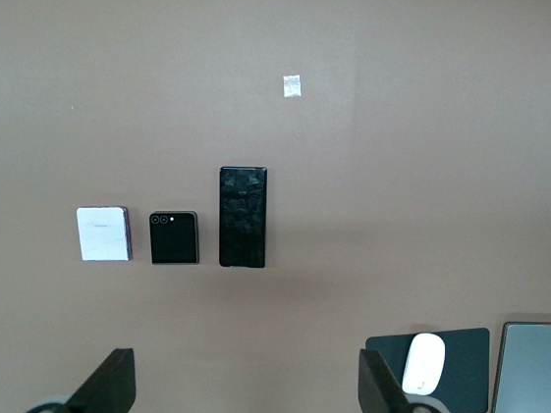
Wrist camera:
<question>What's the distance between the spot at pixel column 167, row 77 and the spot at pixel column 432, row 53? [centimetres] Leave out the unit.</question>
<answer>38.9</answer>
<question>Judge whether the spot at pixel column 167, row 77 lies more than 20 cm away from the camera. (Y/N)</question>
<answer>Y</answer>
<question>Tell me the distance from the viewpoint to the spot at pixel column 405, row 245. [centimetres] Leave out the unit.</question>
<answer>60.6</answer>
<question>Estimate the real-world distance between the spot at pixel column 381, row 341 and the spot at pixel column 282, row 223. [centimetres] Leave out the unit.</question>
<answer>26.2</answer>
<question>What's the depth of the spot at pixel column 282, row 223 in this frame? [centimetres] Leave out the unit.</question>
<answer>60.0</answer>
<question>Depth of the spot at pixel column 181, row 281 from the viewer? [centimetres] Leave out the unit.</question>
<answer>61.4</answer>
